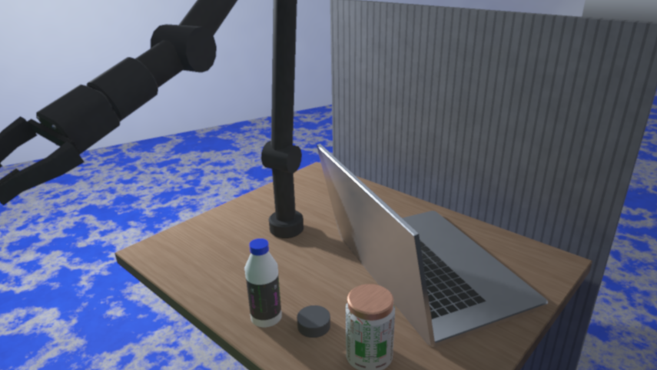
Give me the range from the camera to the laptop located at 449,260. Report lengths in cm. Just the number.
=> 95.0
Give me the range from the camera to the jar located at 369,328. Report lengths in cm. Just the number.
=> 67.7
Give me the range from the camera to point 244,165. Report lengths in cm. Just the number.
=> 291.3
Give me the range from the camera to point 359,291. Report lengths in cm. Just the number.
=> 71.0
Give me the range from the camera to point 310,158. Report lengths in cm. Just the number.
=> 297.5
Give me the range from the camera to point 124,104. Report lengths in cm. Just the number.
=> 57.6
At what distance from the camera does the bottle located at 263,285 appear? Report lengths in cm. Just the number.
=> 77.4
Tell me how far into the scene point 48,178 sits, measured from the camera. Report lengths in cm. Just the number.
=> 51.1
